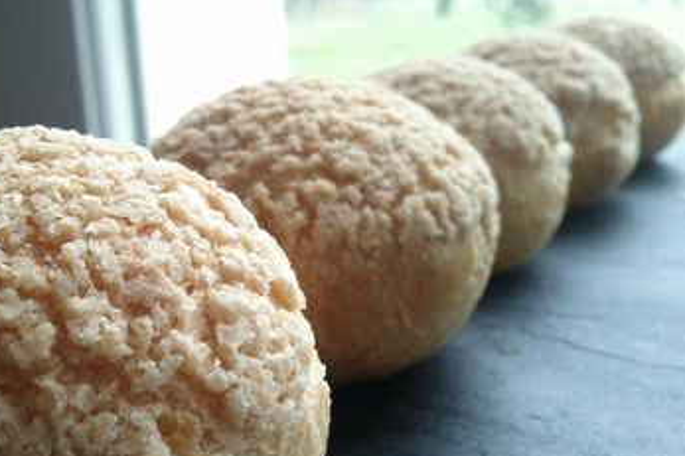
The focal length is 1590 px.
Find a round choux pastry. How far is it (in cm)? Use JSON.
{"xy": [356, 210], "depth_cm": 24.2}
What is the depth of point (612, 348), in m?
0.273
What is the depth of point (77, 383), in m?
0.190
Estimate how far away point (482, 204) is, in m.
0.257
